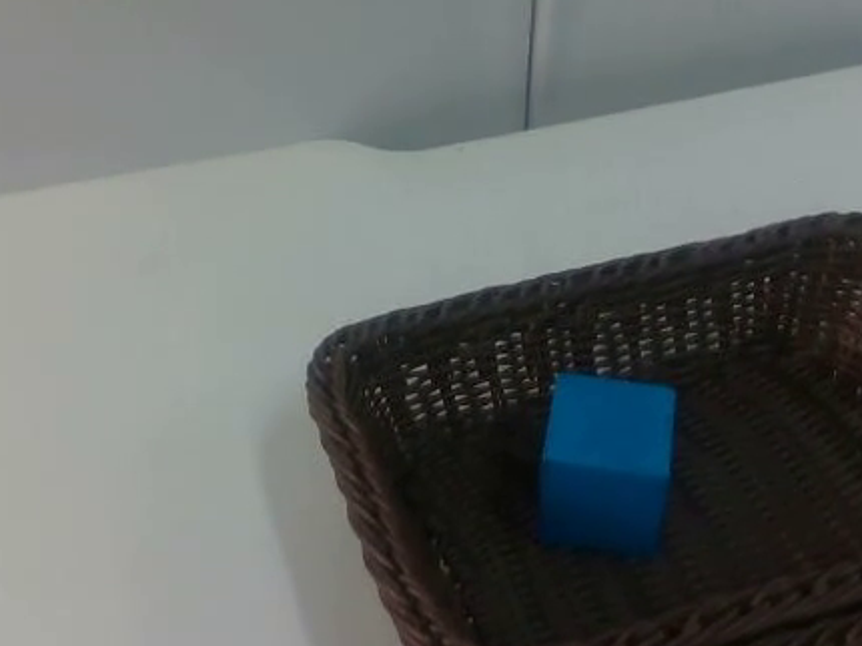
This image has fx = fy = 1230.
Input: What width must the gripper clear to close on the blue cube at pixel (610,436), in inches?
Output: roughly 1.9 inches
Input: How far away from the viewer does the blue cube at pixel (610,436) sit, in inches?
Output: roughly 18.8 inches
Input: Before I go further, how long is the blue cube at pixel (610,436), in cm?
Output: roughly 6.9 centimeters
